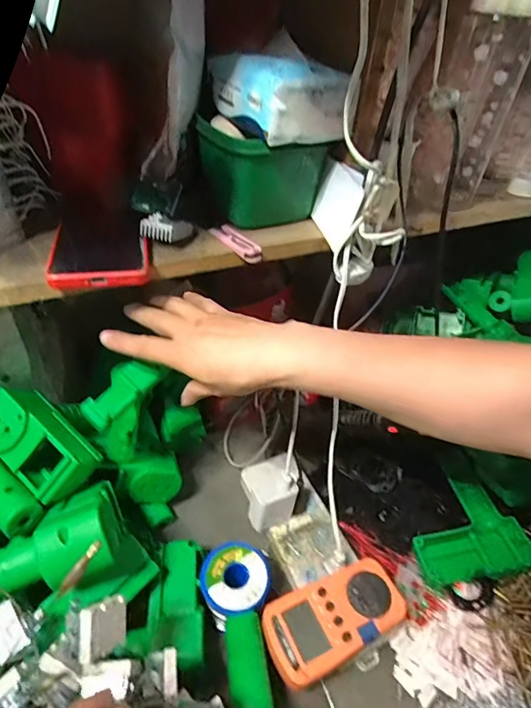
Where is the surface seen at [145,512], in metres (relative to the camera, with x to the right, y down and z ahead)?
(-0.141, 0.185, 0.507)

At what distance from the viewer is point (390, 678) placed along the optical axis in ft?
1.361

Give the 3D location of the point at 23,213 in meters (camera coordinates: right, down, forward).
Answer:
(-0.227, -0.132, 0.407)

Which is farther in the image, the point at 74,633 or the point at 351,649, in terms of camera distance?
the point at 351,649

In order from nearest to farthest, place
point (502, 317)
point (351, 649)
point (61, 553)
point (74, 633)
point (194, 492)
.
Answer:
point (74, 633), point (61, 553), point (351, 649), point (194, 492), point (502, 317)

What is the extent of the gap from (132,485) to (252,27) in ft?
1.653

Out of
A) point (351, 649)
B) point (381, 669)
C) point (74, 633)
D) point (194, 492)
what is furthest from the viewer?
point (194, 492)

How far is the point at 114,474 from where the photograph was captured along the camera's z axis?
0.475 m

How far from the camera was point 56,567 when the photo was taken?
1.096 feet

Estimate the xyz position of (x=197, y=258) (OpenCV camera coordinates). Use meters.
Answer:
(-0.062, -0.087, 0.395)

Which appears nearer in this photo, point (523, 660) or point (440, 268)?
point (523, 660)

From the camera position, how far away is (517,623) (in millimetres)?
443

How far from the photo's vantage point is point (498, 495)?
0.495m

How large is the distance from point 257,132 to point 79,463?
33.0 centimetres

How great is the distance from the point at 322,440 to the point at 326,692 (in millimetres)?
278

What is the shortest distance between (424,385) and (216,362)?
150mm

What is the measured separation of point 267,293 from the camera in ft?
2.027

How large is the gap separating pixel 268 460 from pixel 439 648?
268 millimetres

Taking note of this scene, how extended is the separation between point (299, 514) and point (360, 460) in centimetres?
12.4

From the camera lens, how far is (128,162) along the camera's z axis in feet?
1.459

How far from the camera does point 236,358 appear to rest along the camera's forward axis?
1.046 ft

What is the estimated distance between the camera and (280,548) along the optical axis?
47.9 centimetres

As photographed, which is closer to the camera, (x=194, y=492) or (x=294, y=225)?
(x=294, y=225)
